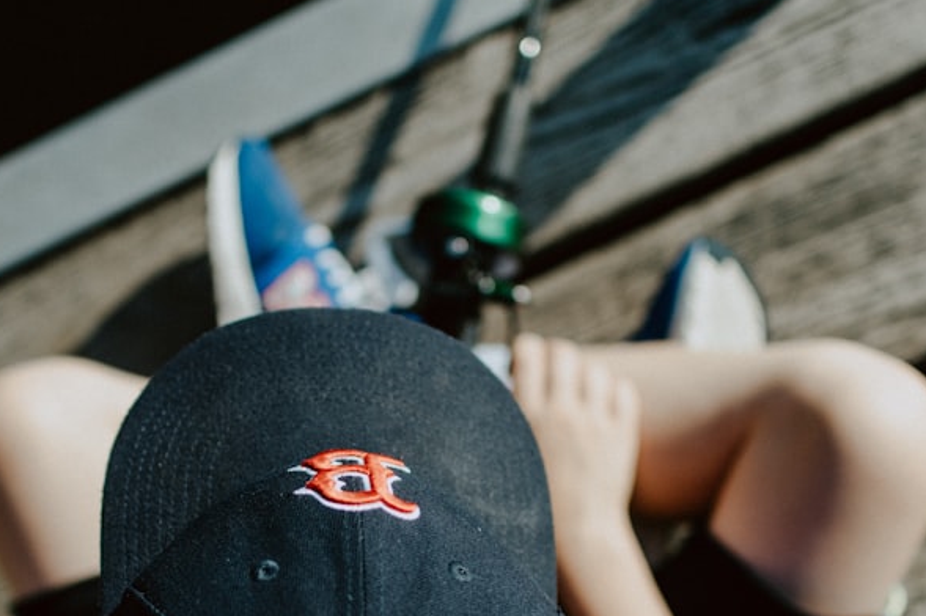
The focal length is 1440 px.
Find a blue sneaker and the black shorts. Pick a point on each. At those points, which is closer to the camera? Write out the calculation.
Blue sneaker: at (269, 241), depth ≈ 83.3 cm
Black shorts: at (711, 612), depth ≈ 72.4 cm
Compare the depths: 72.4 < 83.3
Answer: black shorts
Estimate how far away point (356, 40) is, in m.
0.878
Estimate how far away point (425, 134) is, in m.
0.870
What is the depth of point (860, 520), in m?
0.686
